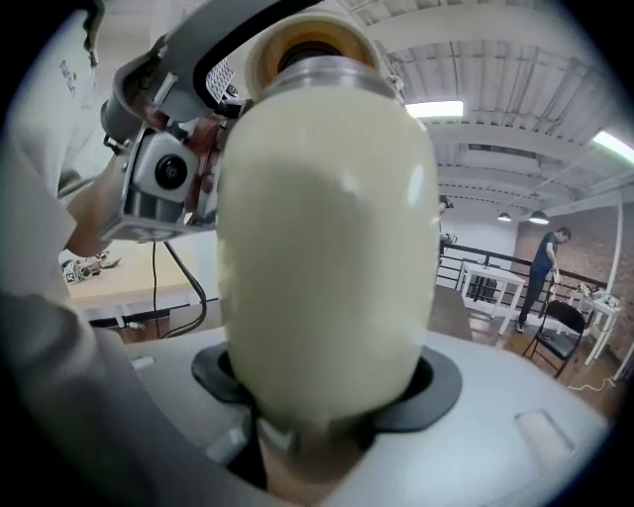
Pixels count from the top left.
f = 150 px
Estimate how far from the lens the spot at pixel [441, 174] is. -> approximately 9.6 ft
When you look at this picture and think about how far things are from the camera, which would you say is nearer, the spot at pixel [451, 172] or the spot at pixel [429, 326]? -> the spot at pixel [429, 326]
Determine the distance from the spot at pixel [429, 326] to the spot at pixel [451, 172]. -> approximately 14.0 ft
